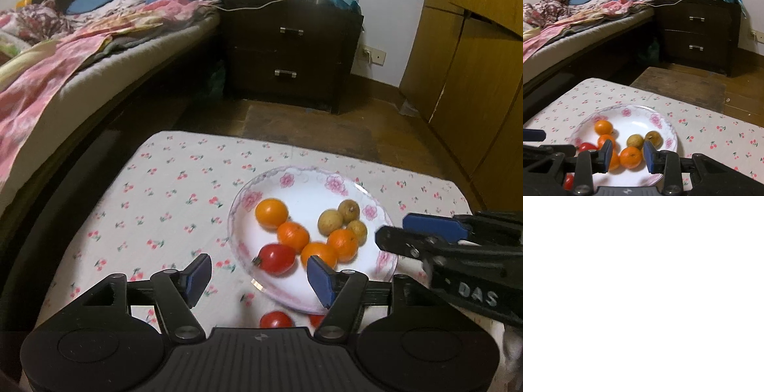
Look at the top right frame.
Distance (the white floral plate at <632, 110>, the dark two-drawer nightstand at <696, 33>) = 814 millimetres
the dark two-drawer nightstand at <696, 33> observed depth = 887 millimetres
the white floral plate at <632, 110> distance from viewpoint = 310 millimetres
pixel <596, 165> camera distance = 89 millimetres
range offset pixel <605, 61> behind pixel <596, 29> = 96 millimetres
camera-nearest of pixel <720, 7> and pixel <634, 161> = pixel <634, 161>
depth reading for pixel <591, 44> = 533 millimetres
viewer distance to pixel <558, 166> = 65 millimetres
